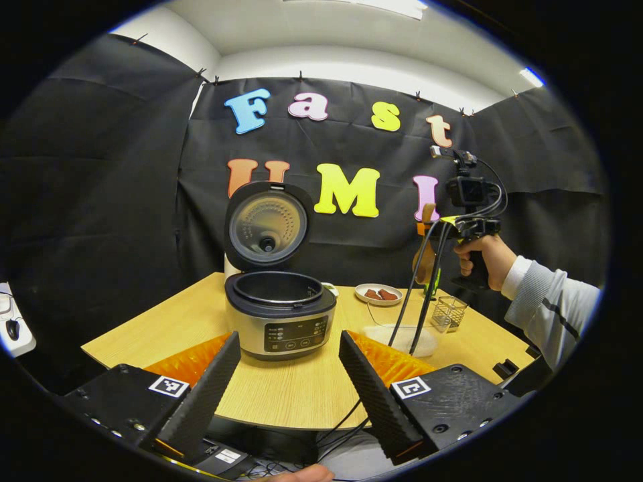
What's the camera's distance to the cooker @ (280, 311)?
0.350 m.
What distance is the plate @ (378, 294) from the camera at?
0.809 m.
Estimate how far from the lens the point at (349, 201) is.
1.088 m.
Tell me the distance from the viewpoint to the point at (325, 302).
0.412 m.
